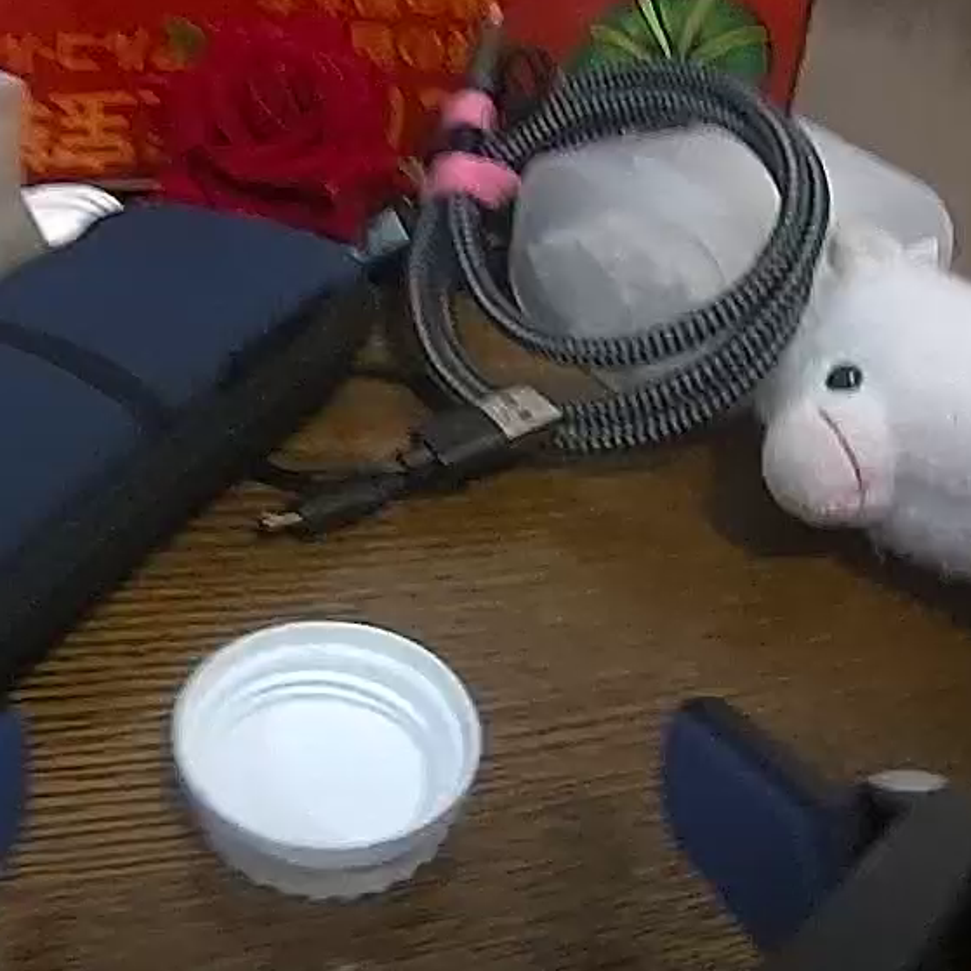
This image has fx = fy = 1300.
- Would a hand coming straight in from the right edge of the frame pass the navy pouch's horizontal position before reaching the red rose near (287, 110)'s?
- no
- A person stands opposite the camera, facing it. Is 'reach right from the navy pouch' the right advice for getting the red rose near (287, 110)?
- no
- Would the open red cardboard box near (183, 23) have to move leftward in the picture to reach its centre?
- no
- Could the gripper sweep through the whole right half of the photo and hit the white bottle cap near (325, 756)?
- no
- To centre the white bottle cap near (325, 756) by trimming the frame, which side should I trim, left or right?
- right
